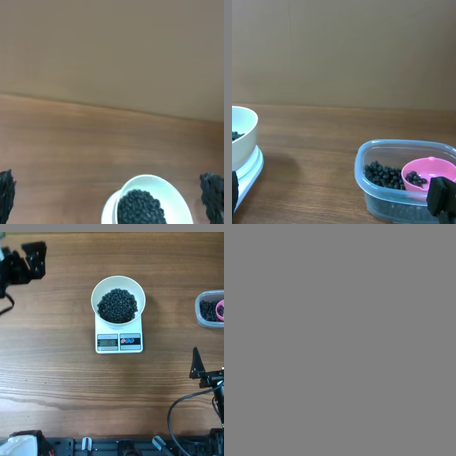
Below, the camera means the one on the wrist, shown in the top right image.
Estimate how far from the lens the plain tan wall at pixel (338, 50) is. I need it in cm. 56.9
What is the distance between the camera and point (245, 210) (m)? 0.294
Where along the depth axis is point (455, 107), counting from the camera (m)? 0.609
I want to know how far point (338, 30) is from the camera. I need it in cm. 54.6
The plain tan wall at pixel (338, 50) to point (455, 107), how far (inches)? 15.0
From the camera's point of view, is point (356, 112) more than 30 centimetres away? yes
